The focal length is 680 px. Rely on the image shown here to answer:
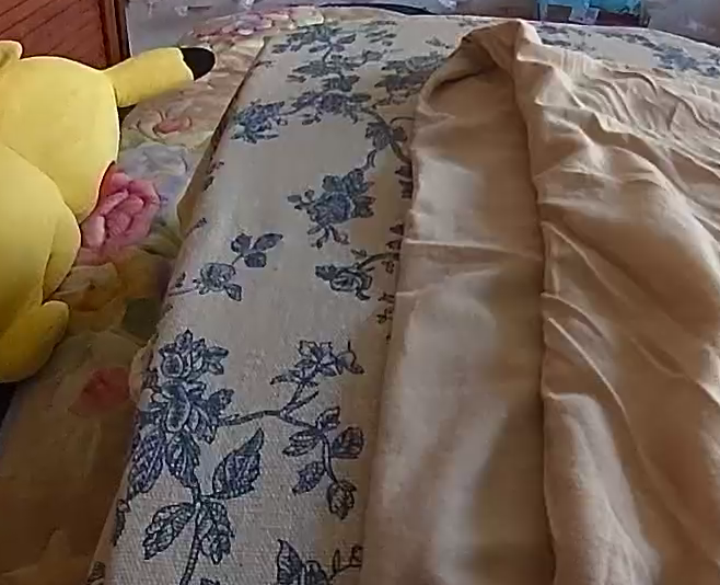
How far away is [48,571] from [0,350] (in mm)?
184

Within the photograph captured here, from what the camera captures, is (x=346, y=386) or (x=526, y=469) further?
(x=346, y=386)

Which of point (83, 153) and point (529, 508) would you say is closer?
point (529, 508)

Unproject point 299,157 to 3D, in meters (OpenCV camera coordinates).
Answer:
(-0.025, -0.053, 0.260)

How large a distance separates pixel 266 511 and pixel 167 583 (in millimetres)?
26

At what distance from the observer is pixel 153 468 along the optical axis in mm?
146

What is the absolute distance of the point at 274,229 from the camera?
220mm

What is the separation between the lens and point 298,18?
127.8cm

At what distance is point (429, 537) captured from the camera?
0.398ft

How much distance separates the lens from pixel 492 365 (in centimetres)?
15.8

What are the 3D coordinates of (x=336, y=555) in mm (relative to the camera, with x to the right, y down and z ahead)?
(-6, 51, 127)

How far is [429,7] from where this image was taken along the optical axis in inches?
76.54

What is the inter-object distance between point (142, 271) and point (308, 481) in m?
0.486

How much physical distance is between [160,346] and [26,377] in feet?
1.335

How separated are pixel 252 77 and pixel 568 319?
0.238 metres

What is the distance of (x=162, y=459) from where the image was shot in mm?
148

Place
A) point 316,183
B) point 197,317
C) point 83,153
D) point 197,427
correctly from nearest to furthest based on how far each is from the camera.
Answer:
point 197,427 < point 197,317 < point 316,183 < point 83,153

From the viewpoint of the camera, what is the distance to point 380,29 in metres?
0.398

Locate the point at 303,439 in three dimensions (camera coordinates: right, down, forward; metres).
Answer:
(-0.013, 0.033, 0.151)

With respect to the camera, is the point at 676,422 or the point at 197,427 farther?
the point at 197,427

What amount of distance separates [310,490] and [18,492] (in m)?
0.390

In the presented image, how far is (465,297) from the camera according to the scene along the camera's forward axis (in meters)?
0.178

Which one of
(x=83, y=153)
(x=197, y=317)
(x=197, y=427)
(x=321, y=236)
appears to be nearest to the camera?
(x=197, y=427)
